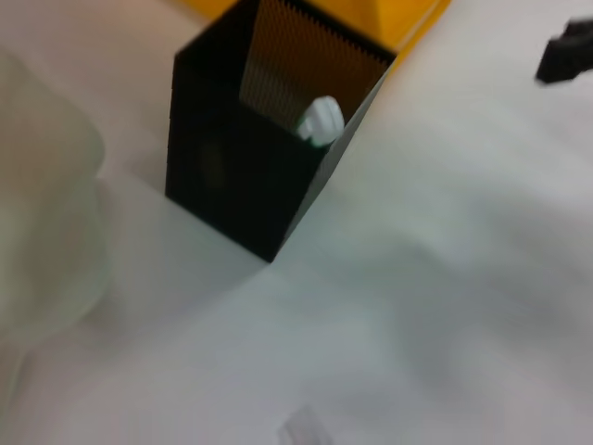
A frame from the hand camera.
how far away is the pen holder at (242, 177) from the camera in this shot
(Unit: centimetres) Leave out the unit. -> 27.0
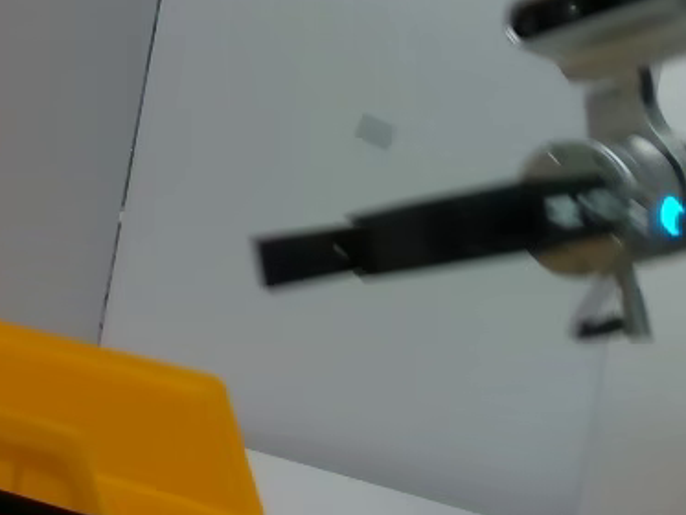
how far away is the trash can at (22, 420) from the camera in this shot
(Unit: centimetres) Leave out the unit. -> 42.6
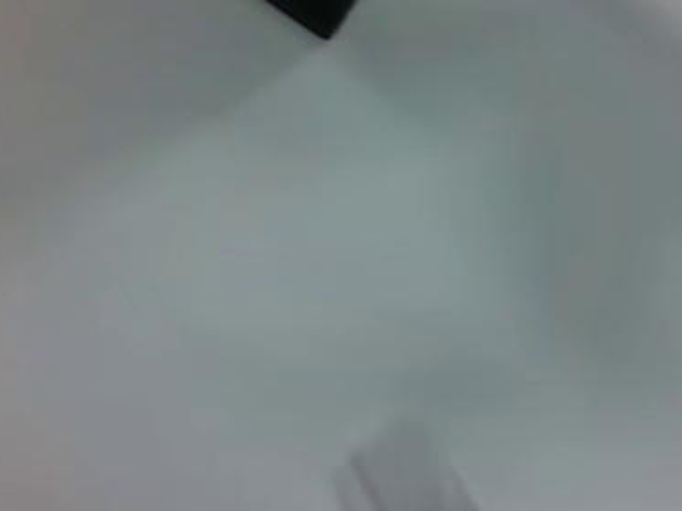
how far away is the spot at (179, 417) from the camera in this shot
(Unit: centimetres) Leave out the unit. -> 20.4
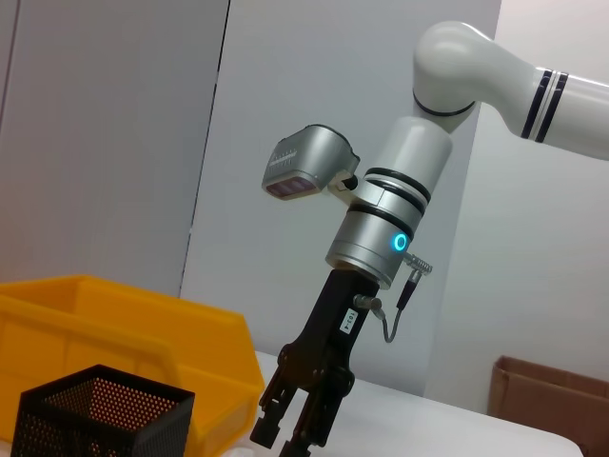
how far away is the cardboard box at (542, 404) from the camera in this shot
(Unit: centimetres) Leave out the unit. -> 236.0
